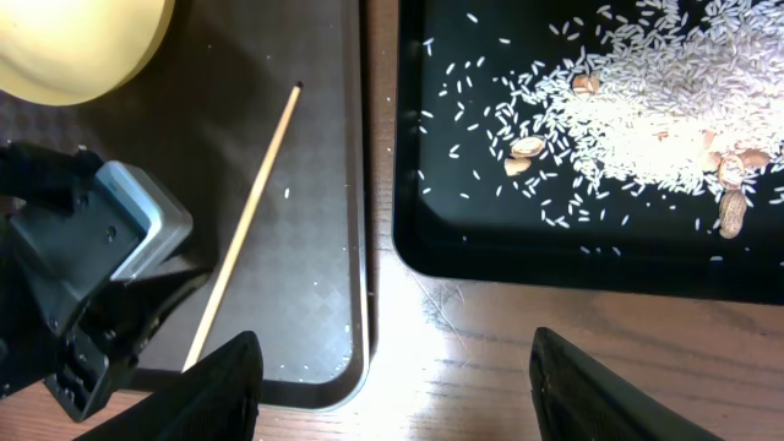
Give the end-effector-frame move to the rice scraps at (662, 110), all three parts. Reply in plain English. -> That's 15.4 cm right, 3.4 cm up and 15.7 cm forward.
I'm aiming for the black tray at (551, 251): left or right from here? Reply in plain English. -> Right for the black tray at (551, 251).
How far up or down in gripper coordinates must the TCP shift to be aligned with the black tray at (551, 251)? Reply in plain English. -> The TCP, moving up or down in gripper coordinates to center on the black tray at (551, 251), needs to go 5.2 cm down.
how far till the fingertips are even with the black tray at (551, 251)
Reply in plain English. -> I'd say 14.8 cm.
